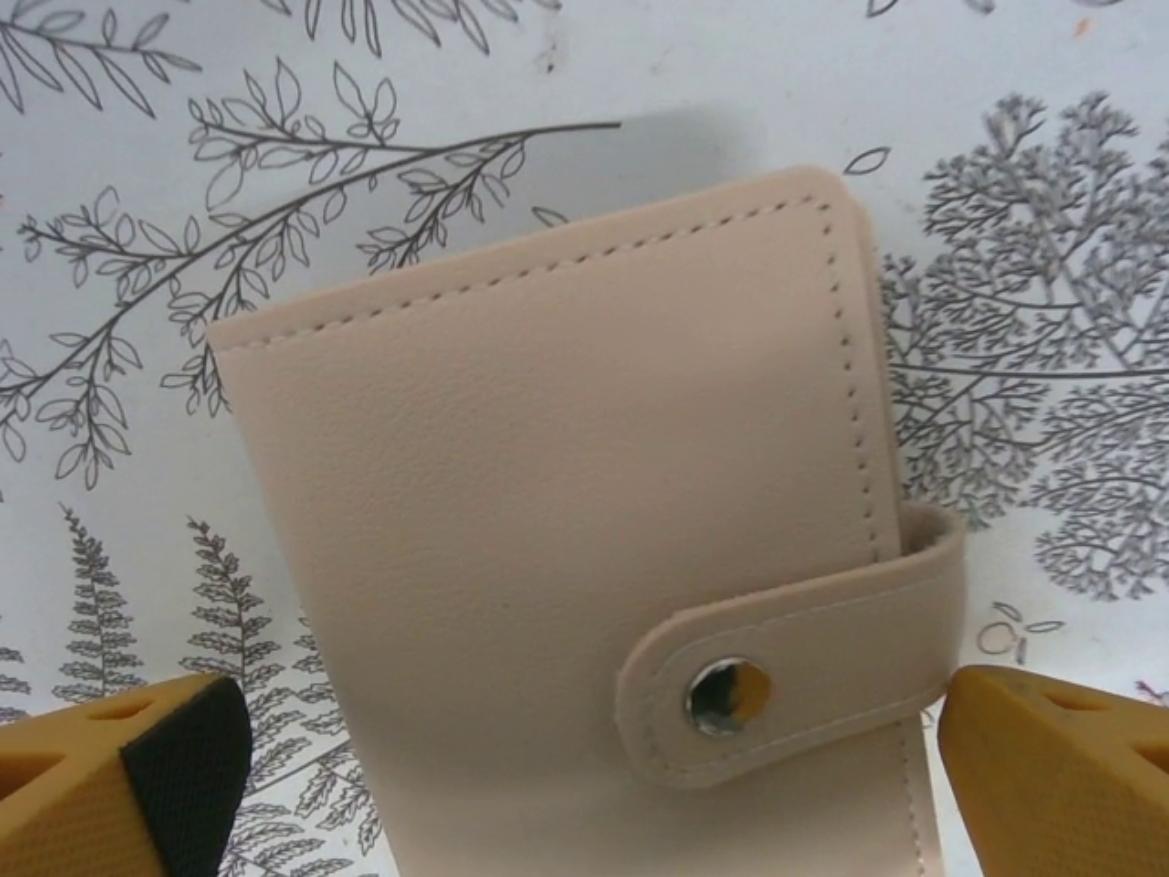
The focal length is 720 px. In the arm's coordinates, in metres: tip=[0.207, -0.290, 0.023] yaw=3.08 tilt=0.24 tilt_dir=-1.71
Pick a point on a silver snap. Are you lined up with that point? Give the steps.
Silver snap: at (727, 695)
Spot straight below the gripper: (591, 706)
Offset right in the picture ≈ 0.015 m
Offset up in the picture ≈ 0.009 m
Picture right, in the arm's axes = (cos(yaw), sin(yaw)) = (cos(3.08), sin(3.08)) = (-0.998, 0.062)
Picture up, in the arm's axes = (-sin(yaw), cos(yaw)) = (-0.062, -0.998)
Move = offset right * picture right + offset up * picture up = 0.015 * (-0.998, 0.062) + 0.009 * (-0.062, -0.998) = (-0.016, -0.008) m
Goal = tip + move = (0.207, -0.290) + (-0.016, -0.008) = (0.191, -0.298) m
Distance to move = sqrt((-0.016)^2 + (-0.008)^2) = 0.018 m
Lined up (within 0.02 m)? 0.018 < 0.02, so yes
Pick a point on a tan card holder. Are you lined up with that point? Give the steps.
Tan card holder: at (634, 611)
Spot straight below the gripper: (591, 706)
Offset right in the picture ≈ 0.005 m
Offset up in the picture ≈ 0.018 m
Picture right, in the arm's axes = (cos(yaw), sin(yaw)) = (cos(3.08), sin(3.08)) = (-0.998, 0.062)
Picture up, in the arm's axes = (-sin(yaw), cos(yaw)) = (-0.062, -0.998)
Move = offset right * picture right + offset up * picture up = 0.005 * (-0.998, 0.062) + 0.018 * (-0.062, -0.998) = (-0.006, -0.018) m
Goal = tip + move = (0.207, -0.290) + (-0.006, -0.018) = (0.201, -0.308) m
Distance to move = sqrt((-0.006)^2 + (-0.018)^2) = 0.019 m
Lined up (within 0.02 m)? 0.019 < 0.02, so yes
